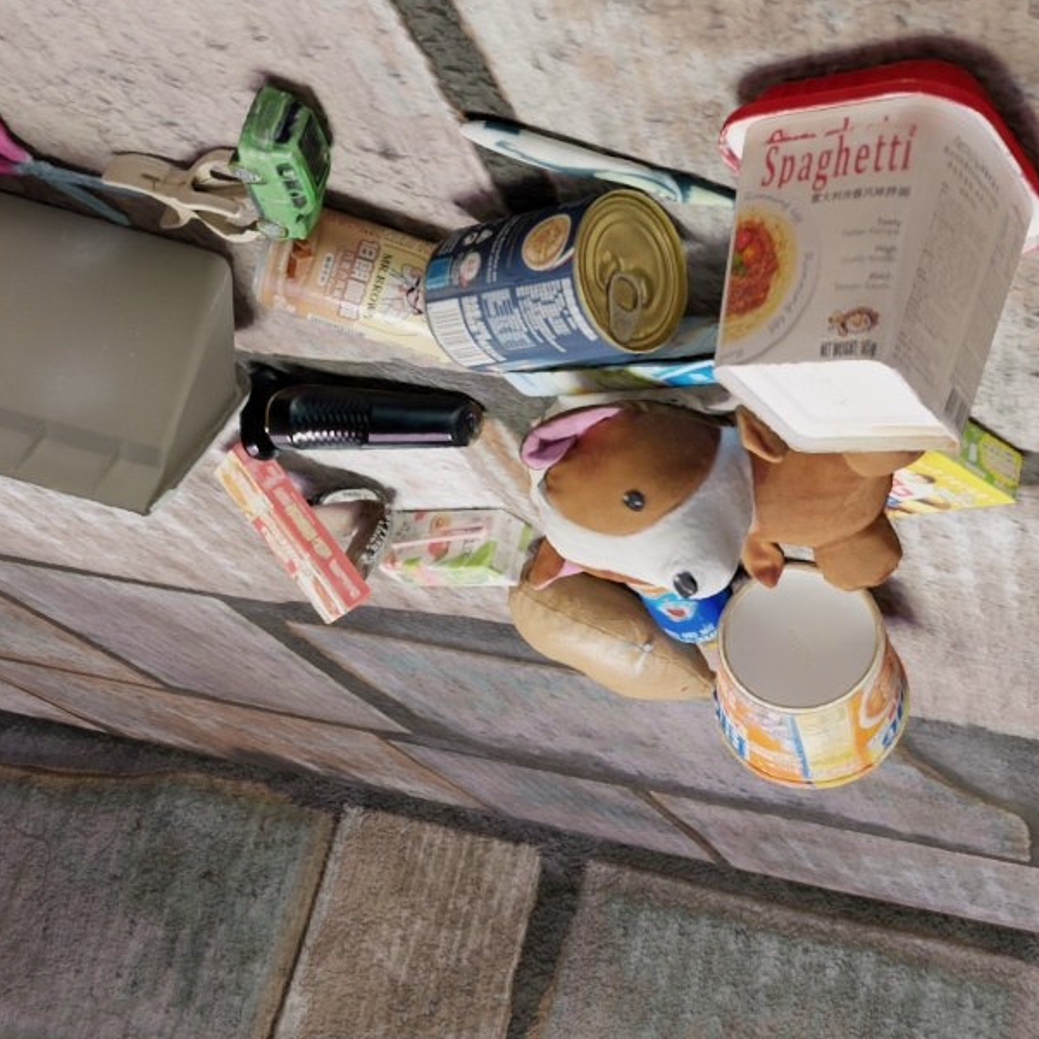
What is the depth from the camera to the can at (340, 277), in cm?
82.2
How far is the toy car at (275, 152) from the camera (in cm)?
74.7
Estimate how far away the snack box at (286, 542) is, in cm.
122.8
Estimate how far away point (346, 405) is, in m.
1.02
